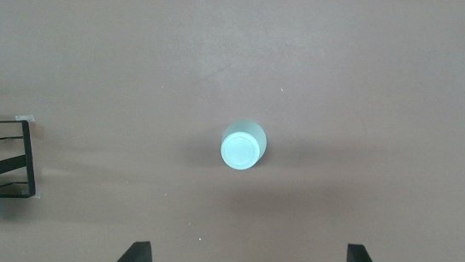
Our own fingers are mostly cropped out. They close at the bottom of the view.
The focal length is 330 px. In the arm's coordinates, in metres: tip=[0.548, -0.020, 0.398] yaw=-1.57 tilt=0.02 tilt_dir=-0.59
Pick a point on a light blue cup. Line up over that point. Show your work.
Light blue cup: pixel (244, 139)
Spot straight below the gripper: (263, 145)
Offset right in the picture ≈ -0.026 m
Offset up in the picture ≈ 0.017 m
Picture right, in the arm's axes = (cos(yaw), sin(yaw)) = (cos(-1.57), sin(-1.57)) = (0.001, -1.000)
Picture up, in the arm's axes = (-sin(yaw), cos(yaw)) = (1.000, 0.001)
Move = offset right · picture right + offset up · picture up = -0.026 · (0.001, -1.000) + 0.017 · (1.000, 0.001) = (0.017, 0.026) m
Target = tip + move = (0.548, -0.020) + (0.017, 0.026) = (0.565, 0.006) m
Length of the move = √(0.017² + 0.026²) = 0.031 m
Lined up to begin with (within 0.02 m)? 0.031 ≥ 0.02, so no
